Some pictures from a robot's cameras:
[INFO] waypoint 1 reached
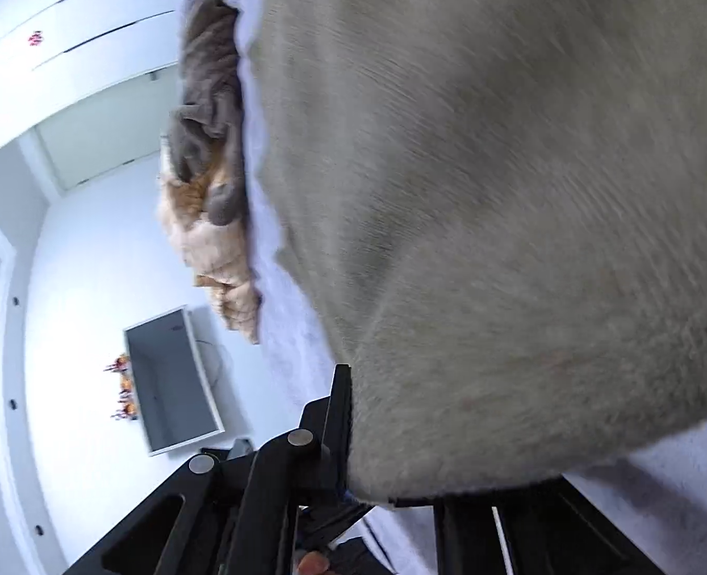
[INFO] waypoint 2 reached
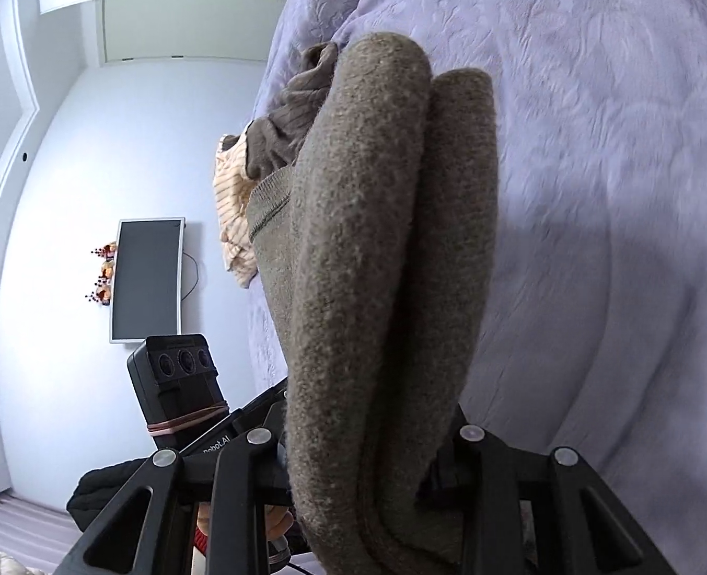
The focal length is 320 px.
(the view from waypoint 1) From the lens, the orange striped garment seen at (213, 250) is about 49.6 cm away.
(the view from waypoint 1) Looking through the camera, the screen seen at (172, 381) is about 141.2 cm away.
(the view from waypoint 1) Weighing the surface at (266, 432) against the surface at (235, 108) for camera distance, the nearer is the surface at (235, 108).
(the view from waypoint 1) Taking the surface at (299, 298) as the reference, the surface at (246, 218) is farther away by 15.4 cm.
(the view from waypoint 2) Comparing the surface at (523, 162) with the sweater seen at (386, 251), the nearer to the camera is the sweater seen at (386, 251).
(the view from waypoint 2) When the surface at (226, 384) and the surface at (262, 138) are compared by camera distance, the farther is the surface at (226, 384).
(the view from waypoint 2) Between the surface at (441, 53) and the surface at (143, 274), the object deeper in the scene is the surface at (143, 274).
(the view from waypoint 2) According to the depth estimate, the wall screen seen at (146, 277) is 154.3 cm from the camera.
